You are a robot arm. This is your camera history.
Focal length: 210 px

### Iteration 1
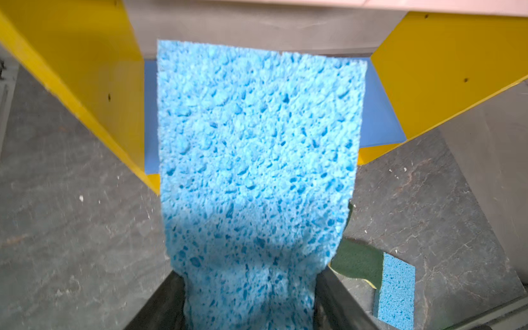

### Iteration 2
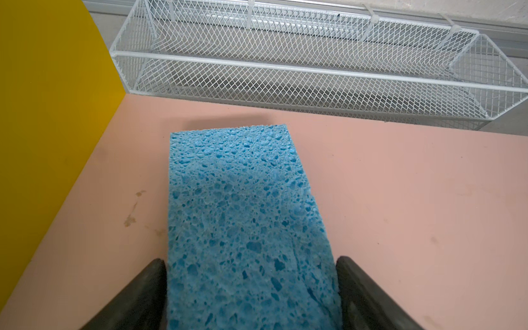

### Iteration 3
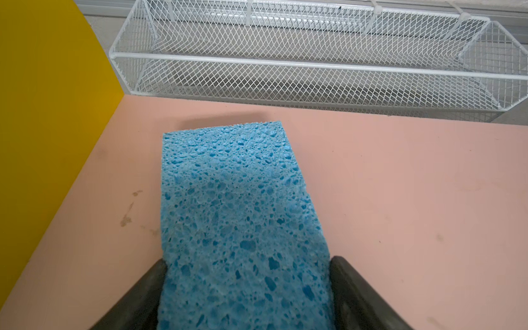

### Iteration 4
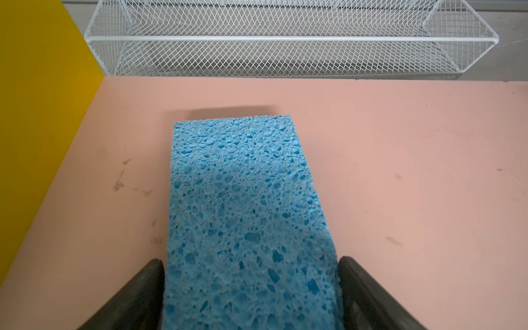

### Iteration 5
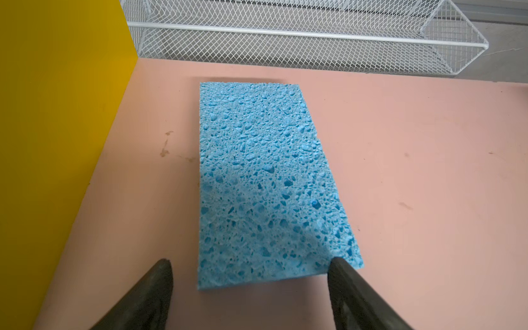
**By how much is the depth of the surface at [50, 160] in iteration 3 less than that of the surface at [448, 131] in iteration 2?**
8.7 centimeters

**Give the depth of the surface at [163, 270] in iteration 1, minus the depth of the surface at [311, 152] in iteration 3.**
25.5 centimeters

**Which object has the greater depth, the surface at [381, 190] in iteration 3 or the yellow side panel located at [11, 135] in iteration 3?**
The surface at [381, 190] in iteration 3

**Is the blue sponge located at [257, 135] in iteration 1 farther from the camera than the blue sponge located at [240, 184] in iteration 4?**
No

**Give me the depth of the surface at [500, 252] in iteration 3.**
12.6 centimeters

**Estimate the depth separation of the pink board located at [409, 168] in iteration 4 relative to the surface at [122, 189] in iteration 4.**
3.1 centimeters

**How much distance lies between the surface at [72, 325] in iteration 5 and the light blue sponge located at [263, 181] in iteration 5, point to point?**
9.7 centimeters

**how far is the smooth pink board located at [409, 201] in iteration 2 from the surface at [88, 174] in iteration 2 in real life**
19.6 centimeters

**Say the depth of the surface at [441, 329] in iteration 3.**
10.4 centimeters

